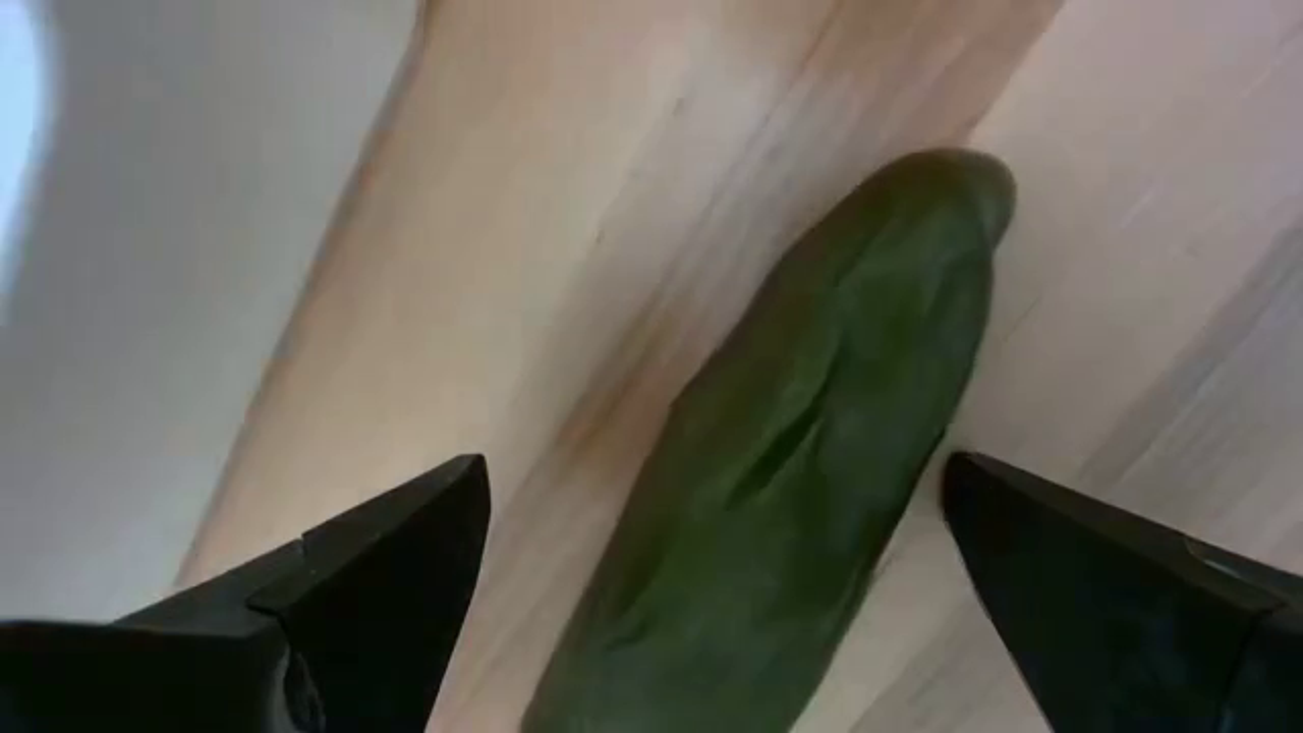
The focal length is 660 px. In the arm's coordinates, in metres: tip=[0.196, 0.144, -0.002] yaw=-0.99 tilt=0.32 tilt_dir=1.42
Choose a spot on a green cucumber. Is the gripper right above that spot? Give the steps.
Green cucumber: pixel (811, 414)
Going straight down, the gripper lands at: (719, 488)
Error right in the picture: about 0.015 m
Error up in the picture: about 0.016 m
Picture right, in the arm's axes = (cos(yaw), sin(yaw)) = (cos(-0.99), sin(-0.99)) = (0.549, -0.836)
Picture up, in the arm's axes = (-sin(yaw), cos(yaw)) = (0.836, 0.549)
Move = error right * picture right + error up * picture up = 0.015 * (0.549, -0.836) + 0.016 * (0.836, 0.549) = (0.022, -0.004) m
Target = tip + move = (0.196, 0.144) + (0.022, -0.004) = (0.218, 0.140) m
Length of the move = sqrt(0.022^2 + (-0.004)^2) = 0.022 m
Lined up (within 0.02 m)? 0.022 >= 0.02, so no
